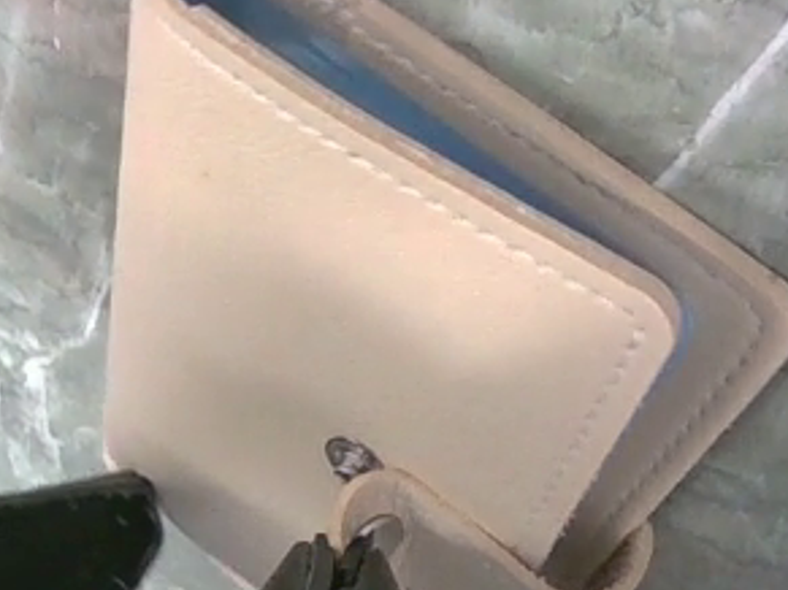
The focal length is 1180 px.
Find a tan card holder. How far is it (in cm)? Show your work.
Location: (445, 342)
Opposite edges: (123, 163), (647, 514)
Span in pixels = √((647 − 123)² + (514 − 163)²) = 631 px
Physical span ≈ 7.7 cm
Depth = focal length × physical span / span in pixels = 1180 × 7.7 / 631 = 14.4 cm
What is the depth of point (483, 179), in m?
0.123
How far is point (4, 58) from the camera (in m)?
0.172
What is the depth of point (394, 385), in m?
0.143
